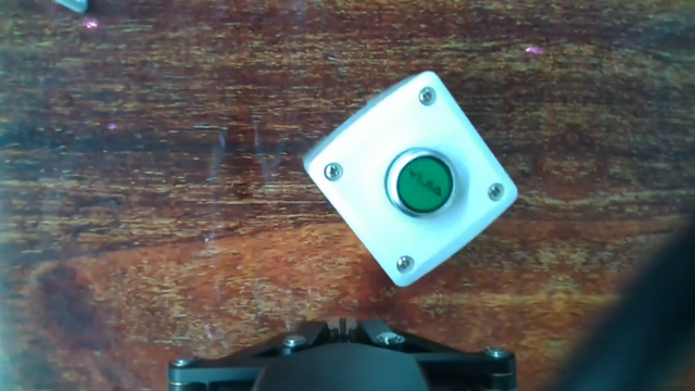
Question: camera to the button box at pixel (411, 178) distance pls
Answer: 201 millimetres

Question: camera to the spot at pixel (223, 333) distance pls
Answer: 285 millimetres

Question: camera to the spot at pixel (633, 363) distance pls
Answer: 323 millimetres

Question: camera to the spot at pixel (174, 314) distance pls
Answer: 279 millimetres

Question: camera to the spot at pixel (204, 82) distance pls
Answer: 267 millimetres

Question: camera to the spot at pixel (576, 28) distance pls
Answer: 291 millimetres

